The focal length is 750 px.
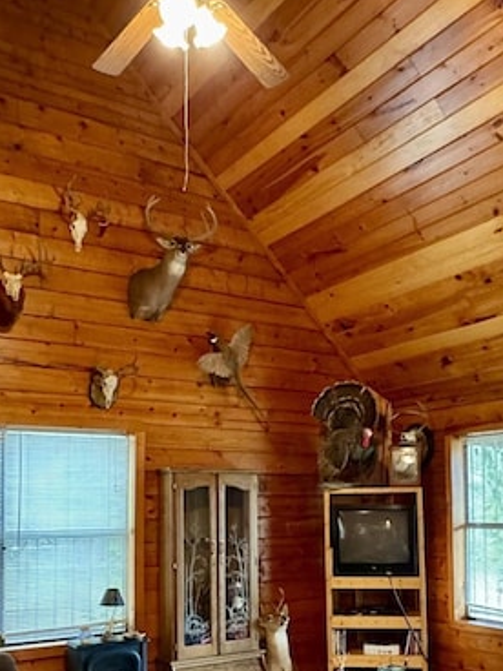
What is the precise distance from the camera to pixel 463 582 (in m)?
5.54

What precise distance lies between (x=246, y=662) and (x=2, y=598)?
176 centimetres

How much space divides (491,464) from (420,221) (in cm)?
199

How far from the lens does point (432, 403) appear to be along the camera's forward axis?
19.7ft

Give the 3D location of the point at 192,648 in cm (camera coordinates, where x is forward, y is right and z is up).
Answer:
(500, -42, -221)

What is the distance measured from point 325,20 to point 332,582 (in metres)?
3.66

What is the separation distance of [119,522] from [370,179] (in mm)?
2843

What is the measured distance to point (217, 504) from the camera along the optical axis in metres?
5.29

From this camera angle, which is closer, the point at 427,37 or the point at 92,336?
the point at 427,37

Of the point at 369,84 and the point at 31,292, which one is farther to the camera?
the point at 31,292

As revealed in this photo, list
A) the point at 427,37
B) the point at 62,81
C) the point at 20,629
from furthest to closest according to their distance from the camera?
the point at 62,81 → the point at 20,629 → the point at 427,37

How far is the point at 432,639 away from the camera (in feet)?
18.4

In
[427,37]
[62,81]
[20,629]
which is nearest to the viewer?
[427,37]

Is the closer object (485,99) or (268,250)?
(485,99)

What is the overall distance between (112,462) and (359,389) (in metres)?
2.00

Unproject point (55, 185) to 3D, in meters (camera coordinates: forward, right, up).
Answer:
(5.40, -1.31, 0.96)

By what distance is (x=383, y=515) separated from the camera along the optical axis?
18.2 feet

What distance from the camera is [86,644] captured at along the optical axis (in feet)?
15.2

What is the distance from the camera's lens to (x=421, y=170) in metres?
4.53

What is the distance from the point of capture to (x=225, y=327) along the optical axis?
5832mm

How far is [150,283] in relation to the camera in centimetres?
541

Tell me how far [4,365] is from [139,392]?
928mm

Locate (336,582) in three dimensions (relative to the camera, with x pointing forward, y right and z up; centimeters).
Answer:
(540, 64, -189)
